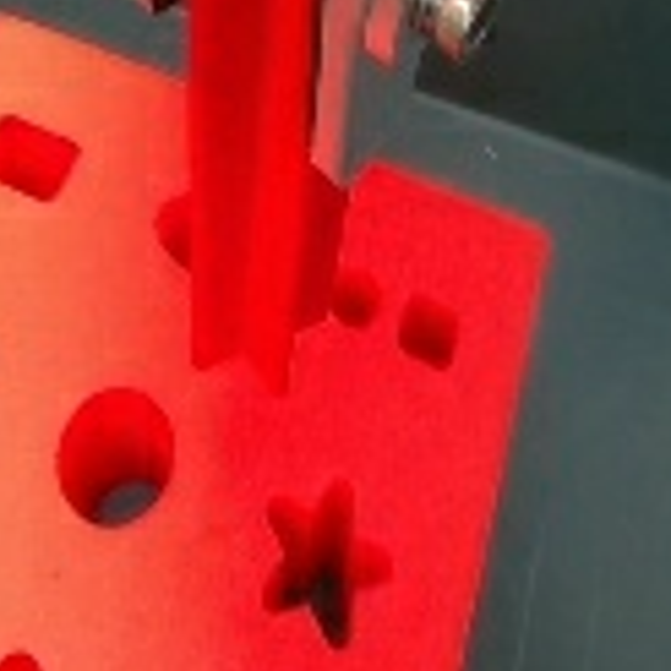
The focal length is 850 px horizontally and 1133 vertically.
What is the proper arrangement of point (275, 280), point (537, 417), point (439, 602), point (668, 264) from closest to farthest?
point (275, 280) < point (439, 602) < point (537, 417) < point (668, 264)

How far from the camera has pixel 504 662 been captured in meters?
0.297

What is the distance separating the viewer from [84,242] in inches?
11.37

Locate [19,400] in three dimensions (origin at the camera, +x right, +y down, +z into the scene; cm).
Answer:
(-10.0, 1.6, 26.2)

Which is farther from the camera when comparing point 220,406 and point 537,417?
point 537,417

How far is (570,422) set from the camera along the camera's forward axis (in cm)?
33.6

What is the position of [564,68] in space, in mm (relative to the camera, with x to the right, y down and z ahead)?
(97, -87, 373)

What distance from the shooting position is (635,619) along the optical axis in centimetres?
30.8

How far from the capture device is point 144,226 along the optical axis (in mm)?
294

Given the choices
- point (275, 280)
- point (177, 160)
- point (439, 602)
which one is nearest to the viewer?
point (275, 280)

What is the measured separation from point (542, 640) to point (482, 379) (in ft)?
0.234

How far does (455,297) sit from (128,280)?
0.362 feet

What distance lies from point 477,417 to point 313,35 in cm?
16.8

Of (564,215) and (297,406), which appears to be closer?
(297,406)

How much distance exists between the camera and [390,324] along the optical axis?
28.7cm

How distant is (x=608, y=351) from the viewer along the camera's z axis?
351 mm

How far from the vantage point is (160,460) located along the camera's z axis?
281 mm

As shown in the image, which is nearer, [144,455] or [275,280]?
[275,280]

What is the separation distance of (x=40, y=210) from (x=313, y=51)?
0.649 ft

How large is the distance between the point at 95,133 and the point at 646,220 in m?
0.233

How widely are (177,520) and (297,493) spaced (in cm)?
3.6

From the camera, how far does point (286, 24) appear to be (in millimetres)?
125

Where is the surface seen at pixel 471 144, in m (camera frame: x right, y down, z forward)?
(0.061, -0.065, 0.391)
